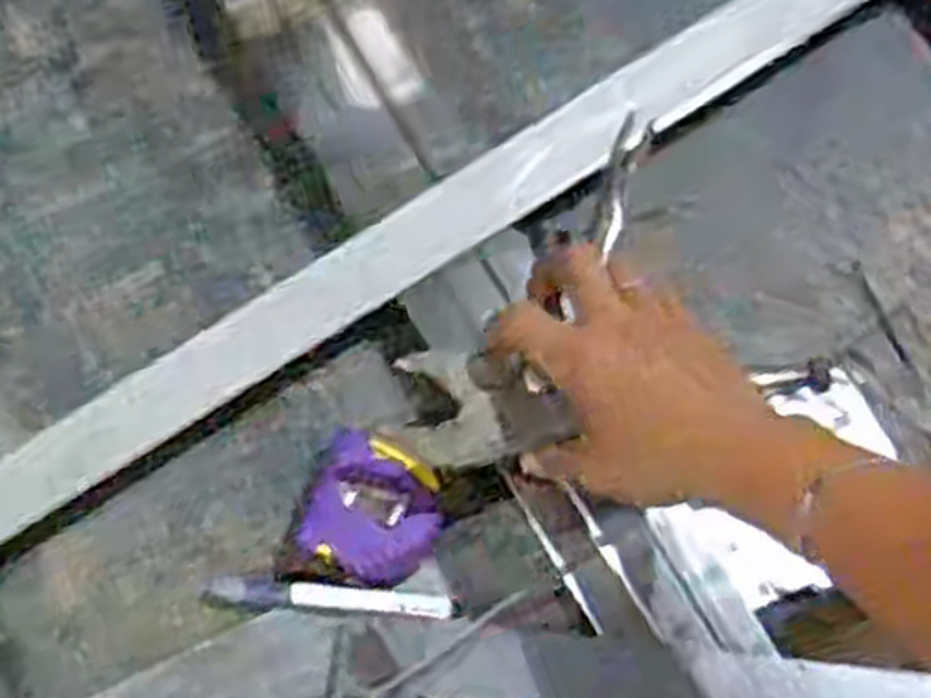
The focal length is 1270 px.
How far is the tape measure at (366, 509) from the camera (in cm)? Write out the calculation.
Opposite edges: (377, 435), (315, 581)
Physical span across the view ≈ 8.3 cm
Span in pixels = sqrt((377 - 315)^2 + (581 - 435)^2) = 159 px
Distance from the camera = focal length * physical span / span in pixels = 1270 * 8.3 / 159 = 66.3 cm
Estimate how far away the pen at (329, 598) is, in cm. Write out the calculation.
Opposite edges: (203, 595), (456, 603)
Physical span across the view ≈ 13.5 cm
Span in pixels = sqrt((456 - 203)^2 + (603 - 595)^2) = 253 px
Distance from the camera = focal length * physical span / span in pixels = 1270 * 13.5 / 253 = 67.8 cm
